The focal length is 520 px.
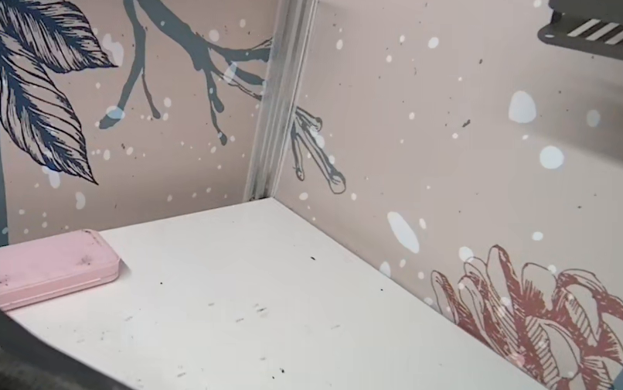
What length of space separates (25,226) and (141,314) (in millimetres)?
261

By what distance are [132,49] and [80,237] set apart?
26.1cm

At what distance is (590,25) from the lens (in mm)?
520

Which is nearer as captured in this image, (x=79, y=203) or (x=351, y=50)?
(x=79, y=203)

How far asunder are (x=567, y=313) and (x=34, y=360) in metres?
0.677

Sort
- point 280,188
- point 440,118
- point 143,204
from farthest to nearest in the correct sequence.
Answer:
point 280,188 → point 143,204 → point 440,118

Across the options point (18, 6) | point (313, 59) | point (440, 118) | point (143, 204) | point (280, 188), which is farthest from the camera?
point (280, 188)

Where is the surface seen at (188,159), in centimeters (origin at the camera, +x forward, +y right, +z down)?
(85.2, -20.4, -5.4)

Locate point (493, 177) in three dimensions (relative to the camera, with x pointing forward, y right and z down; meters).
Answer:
(0.721, 0.203, -0.014)

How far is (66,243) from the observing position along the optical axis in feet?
1.985

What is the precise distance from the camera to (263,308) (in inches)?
25.12

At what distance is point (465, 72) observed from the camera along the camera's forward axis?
0.734 metres

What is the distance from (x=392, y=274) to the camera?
2.694ft

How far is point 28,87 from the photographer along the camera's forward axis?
24.55 inches

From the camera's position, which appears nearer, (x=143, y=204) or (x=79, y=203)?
(x=79, y=203)

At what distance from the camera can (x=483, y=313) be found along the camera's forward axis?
738 mm

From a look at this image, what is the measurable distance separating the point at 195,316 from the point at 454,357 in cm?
30.0

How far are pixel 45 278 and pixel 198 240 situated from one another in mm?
247

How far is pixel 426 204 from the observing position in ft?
2.556

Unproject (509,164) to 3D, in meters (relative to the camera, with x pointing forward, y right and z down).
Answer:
(0.709, 0.215, -0.027)

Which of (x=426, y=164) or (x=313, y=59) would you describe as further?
(x=313, y=59)

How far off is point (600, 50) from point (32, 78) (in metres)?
0.580

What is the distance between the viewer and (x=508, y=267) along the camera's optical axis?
0.715 m
